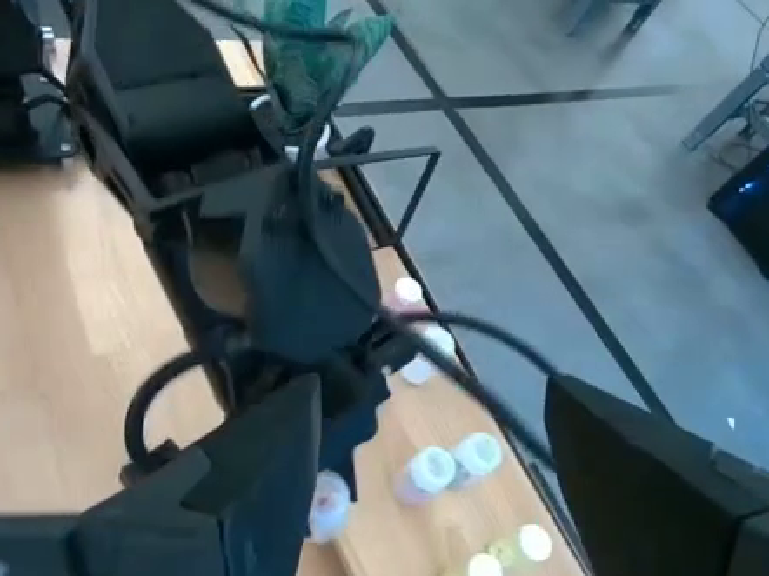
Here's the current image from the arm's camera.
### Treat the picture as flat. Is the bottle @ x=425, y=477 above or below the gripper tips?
below

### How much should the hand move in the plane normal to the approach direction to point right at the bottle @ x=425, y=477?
0.033 m right, 0.227 m down

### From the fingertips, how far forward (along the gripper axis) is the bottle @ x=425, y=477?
about 0.273 m

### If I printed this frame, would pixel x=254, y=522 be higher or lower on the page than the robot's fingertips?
lower

